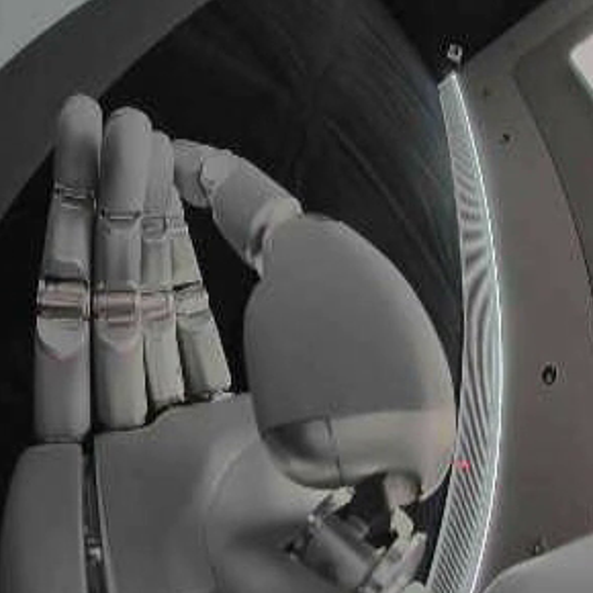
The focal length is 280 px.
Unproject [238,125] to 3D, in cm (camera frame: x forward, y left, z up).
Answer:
(74.4, 16.4, 41.0)

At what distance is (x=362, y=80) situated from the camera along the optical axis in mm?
1356

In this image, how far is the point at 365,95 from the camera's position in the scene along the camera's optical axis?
1331 millimetres

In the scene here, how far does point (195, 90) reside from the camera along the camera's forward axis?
2.178 feet

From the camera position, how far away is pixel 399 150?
146.4 cm

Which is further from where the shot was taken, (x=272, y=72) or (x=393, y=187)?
(x=393, y=187)

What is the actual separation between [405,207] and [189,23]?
3.928 feet

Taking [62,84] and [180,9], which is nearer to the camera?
[62,84]

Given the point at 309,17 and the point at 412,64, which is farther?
the point at 412,64

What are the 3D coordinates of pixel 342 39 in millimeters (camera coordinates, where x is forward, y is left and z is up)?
(1323, -330, 1164)

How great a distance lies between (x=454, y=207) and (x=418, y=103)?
2.353ft

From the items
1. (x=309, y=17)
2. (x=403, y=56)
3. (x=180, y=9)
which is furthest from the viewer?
(x=403, y=56)

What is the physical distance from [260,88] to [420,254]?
1018 millimetres

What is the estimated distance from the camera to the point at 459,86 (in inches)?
95.15

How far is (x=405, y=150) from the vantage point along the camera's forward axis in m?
1.525

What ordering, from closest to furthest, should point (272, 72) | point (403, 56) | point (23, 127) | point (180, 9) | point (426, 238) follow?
point (23, 127), point (180, 9), point (272, 72), point (426, 238), point (403, 56)

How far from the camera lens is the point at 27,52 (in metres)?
0.091

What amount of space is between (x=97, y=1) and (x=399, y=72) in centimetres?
230.7

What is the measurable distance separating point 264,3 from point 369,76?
0.751 meters

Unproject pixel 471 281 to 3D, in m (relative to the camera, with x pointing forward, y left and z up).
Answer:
(1.775, -1.230, 0.042)

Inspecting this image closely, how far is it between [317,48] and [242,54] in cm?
53.2

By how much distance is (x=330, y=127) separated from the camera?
1050 millimetres

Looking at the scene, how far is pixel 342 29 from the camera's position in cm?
136.9
